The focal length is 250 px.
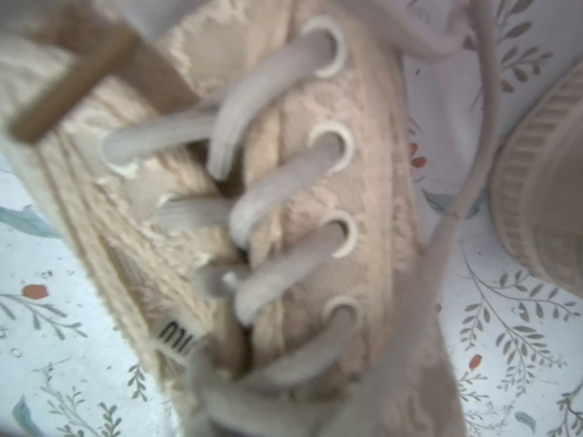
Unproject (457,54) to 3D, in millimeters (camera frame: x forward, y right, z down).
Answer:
(84, 61, -56)

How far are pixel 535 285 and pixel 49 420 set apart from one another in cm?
26.3

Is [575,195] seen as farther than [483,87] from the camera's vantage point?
No

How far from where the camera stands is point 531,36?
8.1 cm

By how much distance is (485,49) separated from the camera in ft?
0.273

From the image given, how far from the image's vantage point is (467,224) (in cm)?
10.4

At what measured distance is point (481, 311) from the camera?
0.118 m

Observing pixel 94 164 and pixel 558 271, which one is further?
pixel 558 271

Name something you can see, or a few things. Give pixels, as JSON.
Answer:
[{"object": "shoe", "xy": [304, 181]}]

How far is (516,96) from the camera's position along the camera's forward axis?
87mm

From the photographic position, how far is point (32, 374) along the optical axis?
0.135 metres

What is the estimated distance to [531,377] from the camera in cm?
13.1

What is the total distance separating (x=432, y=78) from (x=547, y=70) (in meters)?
0.044

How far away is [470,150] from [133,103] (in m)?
0.113

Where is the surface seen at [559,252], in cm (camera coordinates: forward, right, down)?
(7.4, 8.8, 1.0)

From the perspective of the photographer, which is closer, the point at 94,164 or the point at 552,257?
the point at 94,164

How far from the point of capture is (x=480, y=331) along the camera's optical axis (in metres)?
0.121

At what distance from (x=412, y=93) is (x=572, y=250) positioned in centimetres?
7.0
